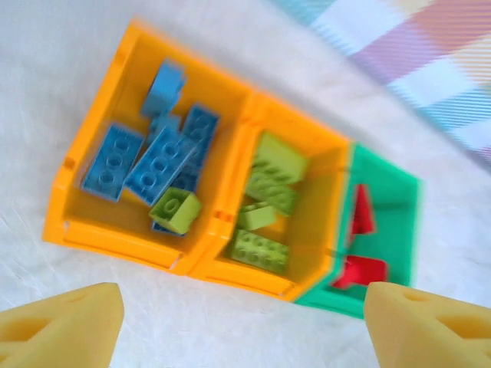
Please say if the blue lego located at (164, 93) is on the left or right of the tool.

left

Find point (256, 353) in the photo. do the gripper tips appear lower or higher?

higher

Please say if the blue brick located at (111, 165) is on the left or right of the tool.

left

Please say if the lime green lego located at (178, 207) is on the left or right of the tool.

left

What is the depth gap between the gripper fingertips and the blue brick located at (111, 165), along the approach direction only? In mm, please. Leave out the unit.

179

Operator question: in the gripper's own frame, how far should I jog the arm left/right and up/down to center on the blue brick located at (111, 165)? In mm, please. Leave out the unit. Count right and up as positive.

-115, -28

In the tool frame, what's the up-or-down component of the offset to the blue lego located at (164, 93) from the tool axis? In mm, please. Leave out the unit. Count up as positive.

+31

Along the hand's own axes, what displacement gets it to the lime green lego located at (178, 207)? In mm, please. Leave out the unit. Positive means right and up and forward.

-54, -57, +153

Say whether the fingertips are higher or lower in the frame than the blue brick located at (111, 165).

lower

